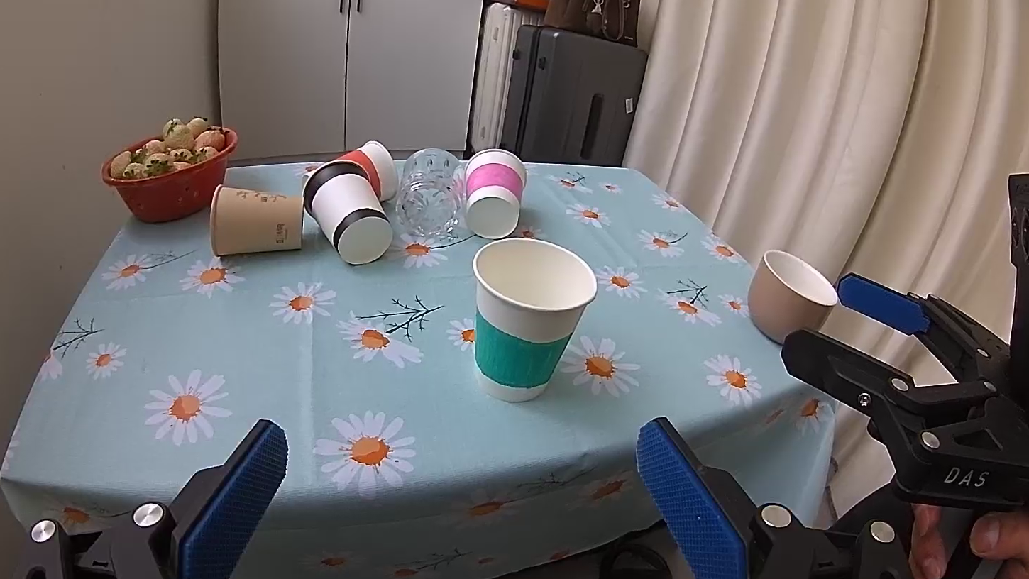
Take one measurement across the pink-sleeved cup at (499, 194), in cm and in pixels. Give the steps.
Real size ≈ 6.3 cm
Edges: (463, 191), (522, 197)
Apparent size = sqrt((522 - 463)^2 + (197 - 191)^2) = 59 px
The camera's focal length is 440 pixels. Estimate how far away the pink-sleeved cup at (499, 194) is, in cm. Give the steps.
Distance = focal length * real size / apparent size = 440 * 6.3 / 59 = 47.0 cm
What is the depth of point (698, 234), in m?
0.554
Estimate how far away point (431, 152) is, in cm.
47.0
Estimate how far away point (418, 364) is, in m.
0.313
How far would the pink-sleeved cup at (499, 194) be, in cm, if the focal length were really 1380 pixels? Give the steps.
Distance = focal length * real size / apparent size = 1380 * 6.3 / 59 = 147.4 cm
